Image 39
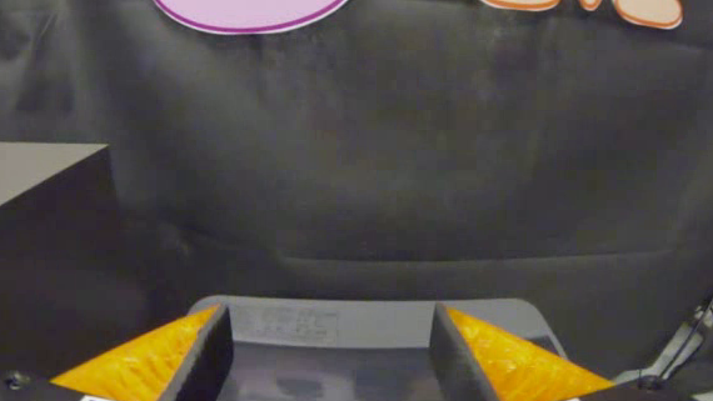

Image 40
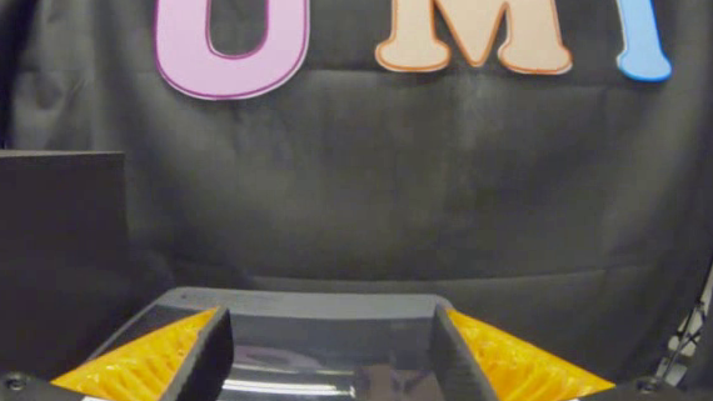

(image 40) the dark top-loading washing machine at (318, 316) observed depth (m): 0.44
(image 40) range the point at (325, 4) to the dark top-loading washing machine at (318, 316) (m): 0.49
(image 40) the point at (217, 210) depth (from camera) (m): 0.63
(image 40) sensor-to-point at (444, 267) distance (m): 0.63
